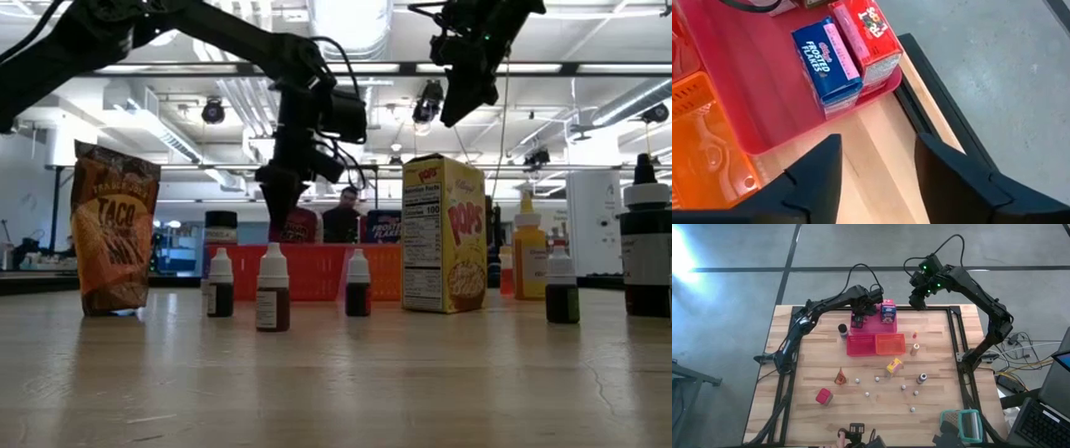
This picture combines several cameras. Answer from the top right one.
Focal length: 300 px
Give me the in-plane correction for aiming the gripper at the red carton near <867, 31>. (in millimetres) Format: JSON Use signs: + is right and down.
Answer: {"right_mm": -2, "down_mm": -19}
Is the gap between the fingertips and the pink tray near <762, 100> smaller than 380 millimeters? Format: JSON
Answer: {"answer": true}
